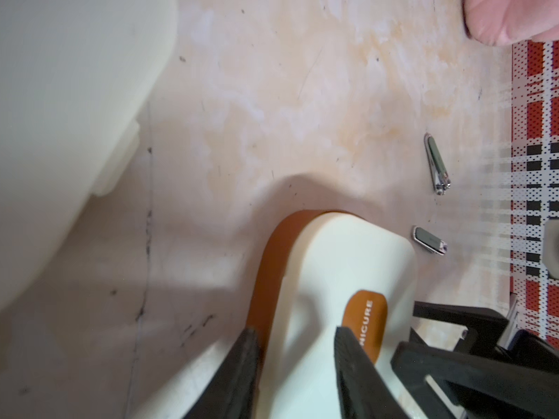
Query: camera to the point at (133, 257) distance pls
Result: Approximately 8cm
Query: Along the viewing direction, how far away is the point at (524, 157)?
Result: Approximately 46cm
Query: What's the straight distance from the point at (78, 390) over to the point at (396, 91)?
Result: Approximately 23cm
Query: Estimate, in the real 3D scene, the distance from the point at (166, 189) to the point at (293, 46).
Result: Approximately 9cm
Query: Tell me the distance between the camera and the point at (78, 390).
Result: Approximately 8cm
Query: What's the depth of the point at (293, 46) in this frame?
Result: Approximately 12cm
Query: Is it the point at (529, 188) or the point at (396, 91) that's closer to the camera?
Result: The point at (396, 91)
